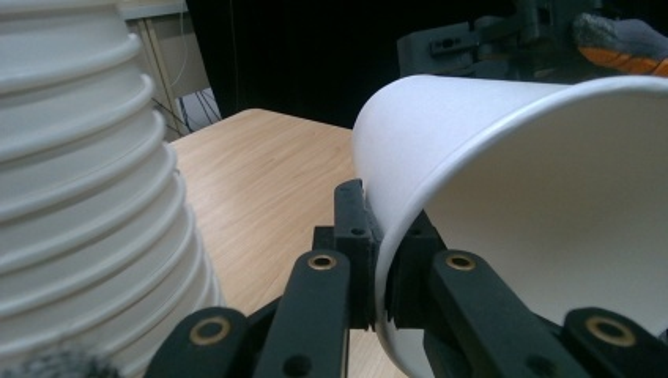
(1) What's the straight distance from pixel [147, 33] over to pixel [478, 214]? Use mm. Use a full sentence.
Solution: The straight-line distance between pixel [147, 33] and pixel [478, 214] is 1673 mm.
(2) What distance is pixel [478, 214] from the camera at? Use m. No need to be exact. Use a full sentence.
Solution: Pixel [478, 214] appears at a camera distance of 0.16 m.
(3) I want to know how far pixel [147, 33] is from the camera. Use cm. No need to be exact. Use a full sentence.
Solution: The camera sees pixel [147, 33] at a depth of 143 cm.
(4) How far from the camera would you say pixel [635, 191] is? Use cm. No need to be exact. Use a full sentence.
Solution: From where the picture was taken, pixel [635, 191] is about 10 cm away.
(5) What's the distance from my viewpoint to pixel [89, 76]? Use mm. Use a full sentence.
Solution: The estimated depth of pixel [89, 76] from the camera is 89 mm.
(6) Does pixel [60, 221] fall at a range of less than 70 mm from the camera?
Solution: no
